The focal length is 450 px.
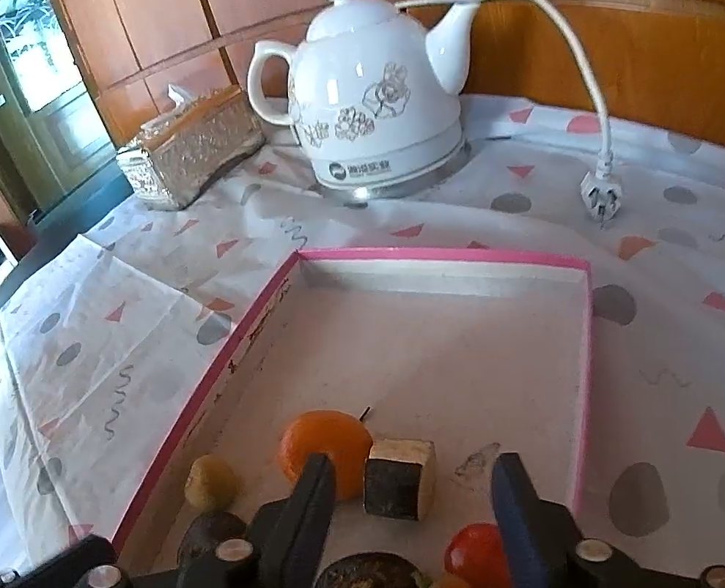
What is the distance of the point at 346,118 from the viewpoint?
340 millimetres

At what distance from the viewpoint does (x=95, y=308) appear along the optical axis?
40.8 centimetres

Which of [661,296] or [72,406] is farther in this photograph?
[72,406]

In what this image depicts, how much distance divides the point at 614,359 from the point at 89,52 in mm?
1430

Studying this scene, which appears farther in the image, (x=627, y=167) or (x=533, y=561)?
(x=627, y=167)

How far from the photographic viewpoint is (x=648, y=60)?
11.79 inches

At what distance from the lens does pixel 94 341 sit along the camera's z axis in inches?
14.26

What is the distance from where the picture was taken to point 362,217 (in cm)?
35.9

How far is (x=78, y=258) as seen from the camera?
52.7 cm

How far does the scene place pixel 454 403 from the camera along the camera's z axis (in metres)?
0.209

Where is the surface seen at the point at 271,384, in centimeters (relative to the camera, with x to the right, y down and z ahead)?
(-5.3, 5.1, 25.2)

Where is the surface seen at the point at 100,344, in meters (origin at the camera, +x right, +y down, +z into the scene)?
(-0.236, 0.038, 0.354)

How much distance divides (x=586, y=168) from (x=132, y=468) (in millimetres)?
407

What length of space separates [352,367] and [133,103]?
1.133 meters

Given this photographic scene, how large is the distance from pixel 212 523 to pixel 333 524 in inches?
2.10

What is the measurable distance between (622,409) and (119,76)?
49.76 inches

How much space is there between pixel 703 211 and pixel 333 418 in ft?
1.003

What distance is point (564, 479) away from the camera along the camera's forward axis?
6.40 inches

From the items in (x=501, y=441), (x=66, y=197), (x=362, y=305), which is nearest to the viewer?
(x=501, y=441)

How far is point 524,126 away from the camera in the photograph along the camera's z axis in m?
0.385

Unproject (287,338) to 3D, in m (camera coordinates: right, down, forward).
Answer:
(-0.046, 0.027, 0.276)

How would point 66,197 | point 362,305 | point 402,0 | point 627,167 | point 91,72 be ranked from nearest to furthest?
1. point 362,305
2. point 627,167
3. point 402,0
4. point 91,72
5. point 66,197
